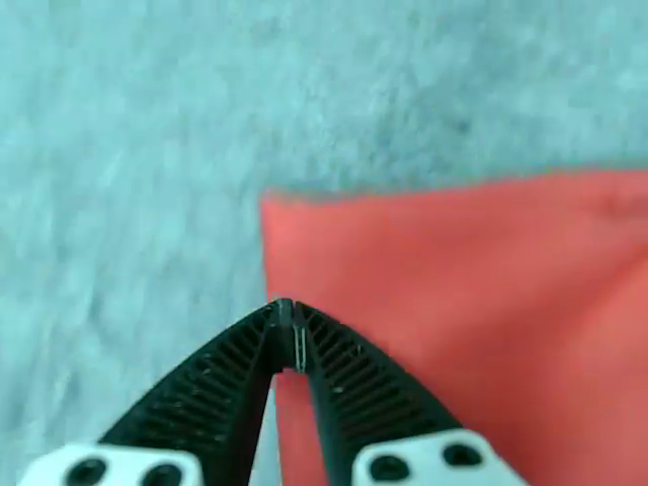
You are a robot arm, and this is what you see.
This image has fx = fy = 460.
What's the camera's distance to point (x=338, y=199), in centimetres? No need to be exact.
16 centimetres.
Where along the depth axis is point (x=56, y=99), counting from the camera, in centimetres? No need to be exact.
15 centimetres.
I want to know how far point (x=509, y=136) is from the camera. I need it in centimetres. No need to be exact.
16 centimetres.
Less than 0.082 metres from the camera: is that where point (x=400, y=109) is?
No.
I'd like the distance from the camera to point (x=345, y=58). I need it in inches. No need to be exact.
6 inches.
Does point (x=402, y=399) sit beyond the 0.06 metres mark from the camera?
Yes.
